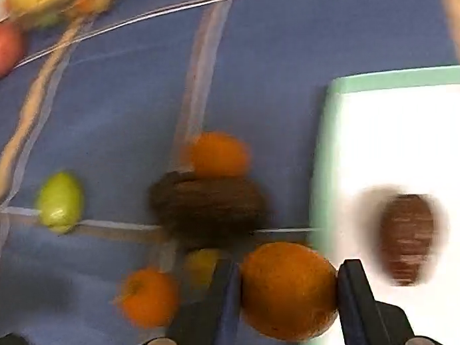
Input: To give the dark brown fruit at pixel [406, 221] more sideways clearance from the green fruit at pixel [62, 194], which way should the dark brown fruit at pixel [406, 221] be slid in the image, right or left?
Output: right
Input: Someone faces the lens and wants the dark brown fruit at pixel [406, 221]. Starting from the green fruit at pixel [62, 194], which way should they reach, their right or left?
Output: left
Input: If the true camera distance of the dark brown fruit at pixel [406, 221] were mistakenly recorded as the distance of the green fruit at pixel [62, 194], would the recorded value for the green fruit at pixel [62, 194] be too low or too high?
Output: too low
